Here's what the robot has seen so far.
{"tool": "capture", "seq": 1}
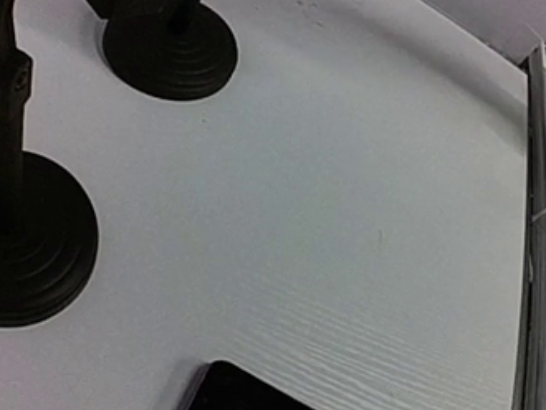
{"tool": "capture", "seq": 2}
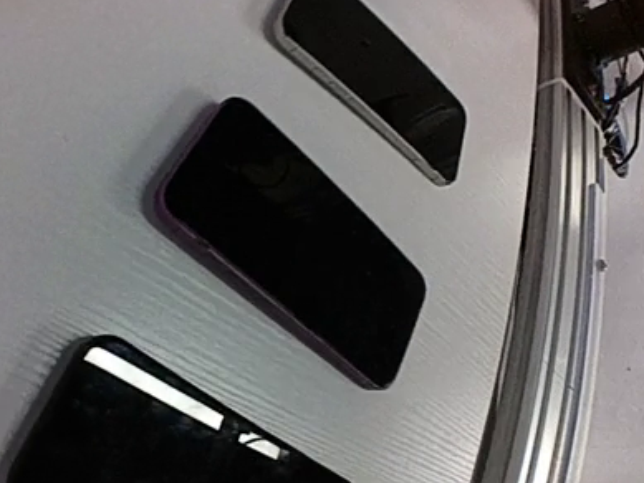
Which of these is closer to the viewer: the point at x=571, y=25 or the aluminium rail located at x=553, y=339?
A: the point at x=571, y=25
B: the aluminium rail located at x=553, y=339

B

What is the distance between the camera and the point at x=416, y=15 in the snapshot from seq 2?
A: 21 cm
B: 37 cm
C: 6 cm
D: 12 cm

B

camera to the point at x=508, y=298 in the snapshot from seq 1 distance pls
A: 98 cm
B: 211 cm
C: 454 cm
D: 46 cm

D

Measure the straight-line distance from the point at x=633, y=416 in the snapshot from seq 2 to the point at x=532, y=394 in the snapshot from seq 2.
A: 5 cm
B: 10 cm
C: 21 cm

C

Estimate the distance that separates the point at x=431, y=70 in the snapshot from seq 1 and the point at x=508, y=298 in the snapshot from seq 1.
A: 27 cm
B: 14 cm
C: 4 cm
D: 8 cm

A

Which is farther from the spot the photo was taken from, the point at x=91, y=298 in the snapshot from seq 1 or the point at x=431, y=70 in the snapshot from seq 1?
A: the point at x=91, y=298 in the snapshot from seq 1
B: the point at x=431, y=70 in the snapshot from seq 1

B

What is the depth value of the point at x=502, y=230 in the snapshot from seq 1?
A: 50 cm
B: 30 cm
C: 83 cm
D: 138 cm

A

